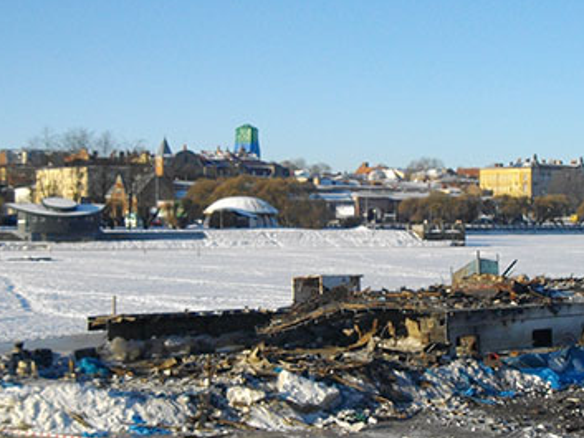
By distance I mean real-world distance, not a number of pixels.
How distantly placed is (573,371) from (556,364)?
1.24ft

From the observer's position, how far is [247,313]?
20528mm

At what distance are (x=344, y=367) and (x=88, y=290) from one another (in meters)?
21.5

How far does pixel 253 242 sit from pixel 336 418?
201 feet

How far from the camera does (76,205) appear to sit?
77.8 m

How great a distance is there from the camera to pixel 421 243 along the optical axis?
7571 centimetres

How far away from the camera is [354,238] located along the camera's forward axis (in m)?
77.1

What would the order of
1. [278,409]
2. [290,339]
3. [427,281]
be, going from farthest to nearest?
[427,281] → [290,339] → [278,409]

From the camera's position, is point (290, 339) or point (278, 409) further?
point (290, 339)

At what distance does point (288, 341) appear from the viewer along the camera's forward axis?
61.6 ft

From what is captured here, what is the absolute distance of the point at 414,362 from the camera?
54.8ft

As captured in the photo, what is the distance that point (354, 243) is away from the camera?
2907 inches

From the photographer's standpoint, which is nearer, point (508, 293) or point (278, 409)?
point (278, 409)

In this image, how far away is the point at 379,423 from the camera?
1417 centimetres

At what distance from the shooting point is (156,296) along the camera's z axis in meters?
32.9

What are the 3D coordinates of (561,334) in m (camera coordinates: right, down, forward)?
(5.93, 2.53, 20.02)

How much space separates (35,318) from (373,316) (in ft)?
38.5

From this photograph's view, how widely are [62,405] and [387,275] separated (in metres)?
28.8

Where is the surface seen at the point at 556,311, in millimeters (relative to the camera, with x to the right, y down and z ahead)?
(5776, 2011, 19925)

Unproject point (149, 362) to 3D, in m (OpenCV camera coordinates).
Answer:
(-2.60, 2.67, 17.44)

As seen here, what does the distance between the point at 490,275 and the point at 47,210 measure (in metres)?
55.2

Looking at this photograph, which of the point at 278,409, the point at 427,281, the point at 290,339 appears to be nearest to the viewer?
the point at 278,409
